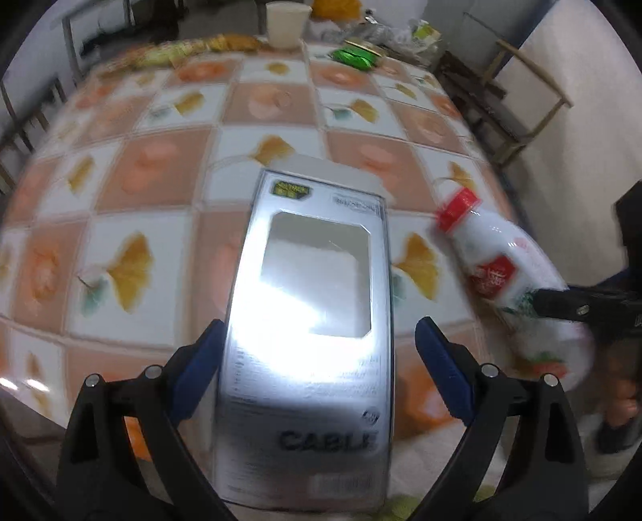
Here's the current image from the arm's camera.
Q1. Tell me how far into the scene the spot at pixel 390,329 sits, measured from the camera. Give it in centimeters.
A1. 12.9 centimeters.

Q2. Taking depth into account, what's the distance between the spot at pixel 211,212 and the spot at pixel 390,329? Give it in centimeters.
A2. 13.8 centimeters.

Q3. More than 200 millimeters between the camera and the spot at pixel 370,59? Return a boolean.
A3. True

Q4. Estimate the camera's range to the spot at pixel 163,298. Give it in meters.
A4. 0.126 meters.

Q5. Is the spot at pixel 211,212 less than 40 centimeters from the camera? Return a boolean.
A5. True

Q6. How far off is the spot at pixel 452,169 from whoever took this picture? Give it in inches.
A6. 9.5 inches.

